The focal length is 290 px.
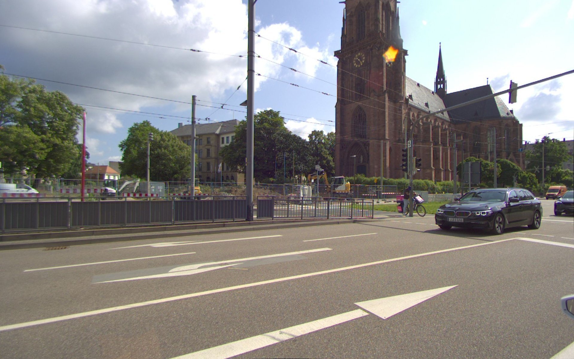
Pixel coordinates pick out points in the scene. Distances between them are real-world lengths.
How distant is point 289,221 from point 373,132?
178 feet

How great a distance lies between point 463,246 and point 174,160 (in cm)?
7819

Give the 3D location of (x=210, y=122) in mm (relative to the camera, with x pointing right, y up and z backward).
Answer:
(-5701, 4110, -21154)

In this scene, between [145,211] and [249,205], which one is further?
[249,205]

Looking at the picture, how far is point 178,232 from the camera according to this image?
31.3 feet

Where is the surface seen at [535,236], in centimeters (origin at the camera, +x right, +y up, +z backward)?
(694, -149, -828)

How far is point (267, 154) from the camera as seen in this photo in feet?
205

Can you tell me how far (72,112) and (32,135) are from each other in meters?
9.30

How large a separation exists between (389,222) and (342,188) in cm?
2709

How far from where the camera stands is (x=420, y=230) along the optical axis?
31.9 ft

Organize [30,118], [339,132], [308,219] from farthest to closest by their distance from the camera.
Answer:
[339,132]
[30,118]
[308,219]

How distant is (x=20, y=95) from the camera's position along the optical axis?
2032 inches

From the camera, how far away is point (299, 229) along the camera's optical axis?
33.9ft

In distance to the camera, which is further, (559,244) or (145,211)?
(145,211)

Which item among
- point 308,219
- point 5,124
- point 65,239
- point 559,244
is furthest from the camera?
point 5,124

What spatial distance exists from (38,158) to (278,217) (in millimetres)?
62839

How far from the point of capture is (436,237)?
8446 millimetres

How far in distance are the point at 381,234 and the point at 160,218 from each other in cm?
717

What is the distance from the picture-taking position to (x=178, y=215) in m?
10.1

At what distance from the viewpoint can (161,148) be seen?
237 feet

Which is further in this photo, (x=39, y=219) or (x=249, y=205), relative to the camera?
(x=249, y=205)

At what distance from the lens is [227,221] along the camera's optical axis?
10.9 m

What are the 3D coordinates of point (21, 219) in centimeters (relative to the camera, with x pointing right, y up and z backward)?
(-733, -99, -805)
